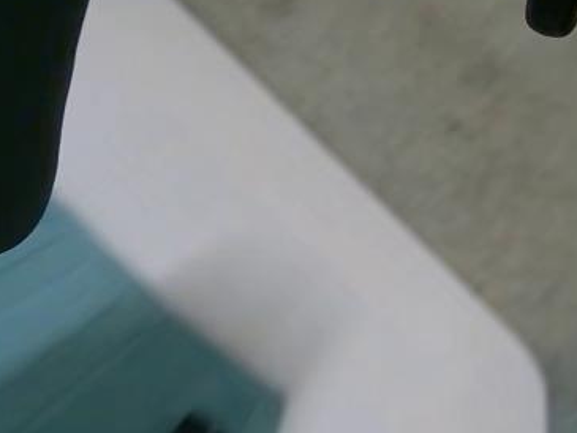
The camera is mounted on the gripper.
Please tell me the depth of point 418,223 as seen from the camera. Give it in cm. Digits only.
60.7
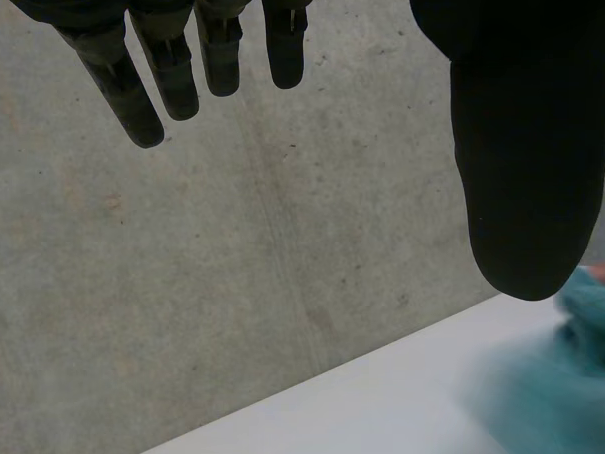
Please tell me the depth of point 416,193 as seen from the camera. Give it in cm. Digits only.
80.6
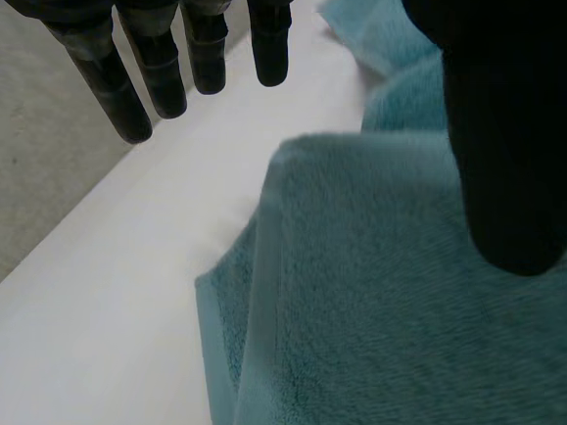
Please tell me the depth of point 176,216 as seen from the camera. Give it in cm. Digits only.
42.5
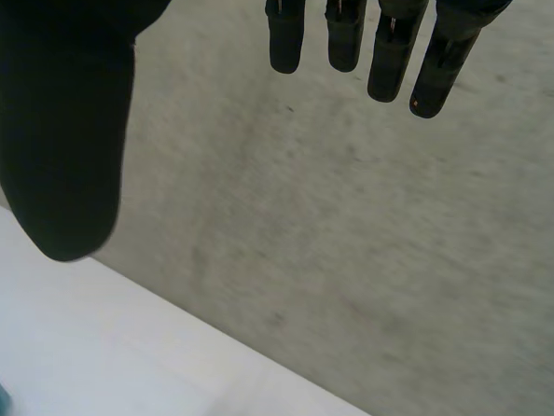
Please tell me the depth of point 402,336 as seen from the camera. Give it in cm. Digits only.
62.6
